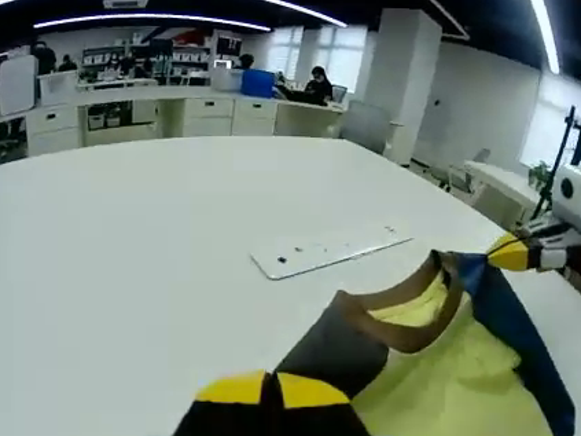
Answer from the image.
- range to the surface at (364,47): 15.4 feet
- distance between the surface at (274,36) and the surface at (91,311): 24.6 feet
- Euclidean the surface at (144,344)–the surface at (302,46): 22.5 feet
